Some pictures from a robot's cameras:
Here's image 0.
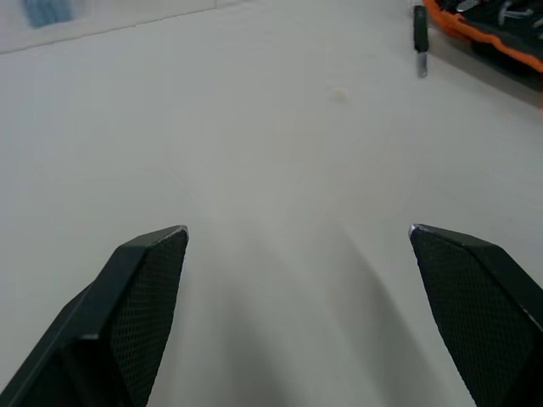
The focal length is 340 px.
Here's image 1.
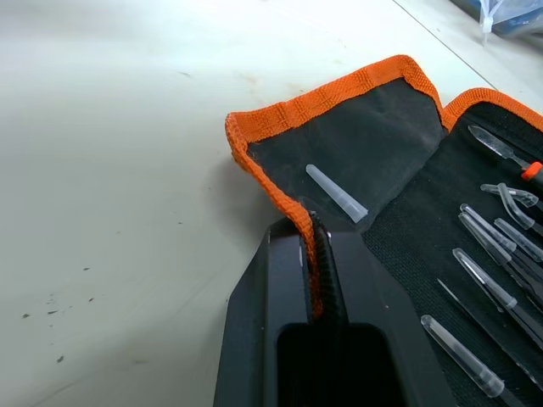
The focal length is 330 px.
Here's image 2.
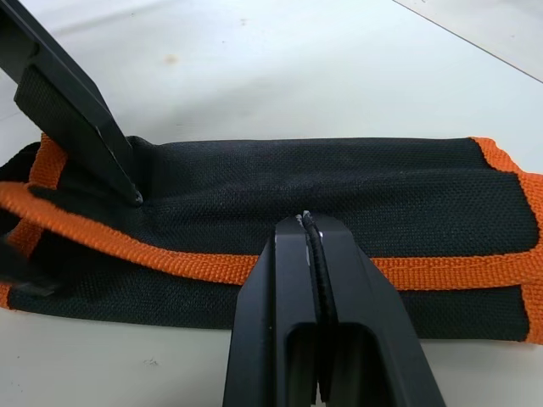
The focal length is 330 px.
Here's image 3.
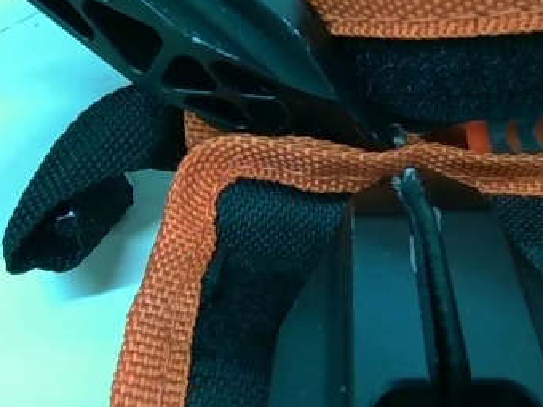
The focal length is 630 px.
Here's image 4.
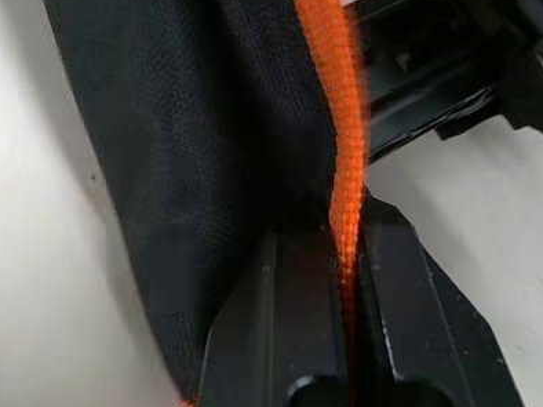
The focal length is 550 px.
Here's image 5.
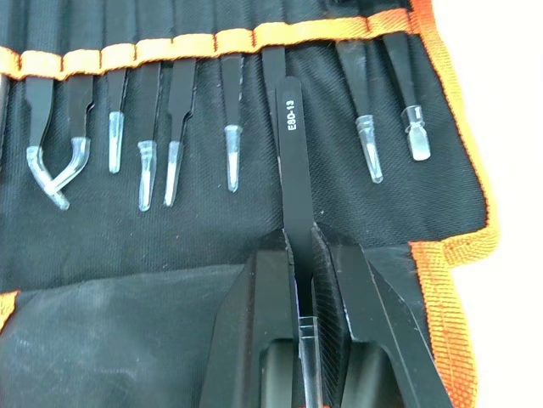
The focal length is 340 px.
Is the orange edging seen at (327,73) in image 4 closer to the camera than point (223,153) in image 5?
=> yes
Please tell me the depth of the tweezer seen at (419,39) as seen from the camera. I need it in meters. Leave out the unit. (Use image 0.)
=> 0.235
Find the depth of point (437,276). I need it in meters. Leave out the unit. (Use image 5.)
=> 0.102
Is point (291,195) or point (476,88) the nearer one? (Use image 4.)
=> point (291,195)
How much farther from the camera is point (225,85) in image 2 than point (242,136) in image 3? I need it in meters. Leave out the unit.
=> 0.065
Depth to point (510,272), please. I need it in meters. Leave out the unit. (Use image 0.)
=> 0.066
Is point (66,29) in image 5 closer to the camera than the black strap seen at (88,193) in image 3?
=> no
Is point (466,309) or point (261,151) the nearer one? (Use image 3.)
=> point (466,309)
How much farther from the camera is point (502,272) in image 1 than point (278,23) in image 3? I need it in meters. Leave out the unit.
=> 0.038
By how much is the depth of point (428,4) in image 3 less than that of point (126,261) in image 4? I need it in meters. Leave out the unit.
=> 0.028
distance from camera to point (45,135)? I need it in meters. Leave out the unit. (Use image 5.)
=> 0.127
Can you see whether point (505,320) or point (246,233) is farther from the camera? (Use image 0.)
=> point (246,233)
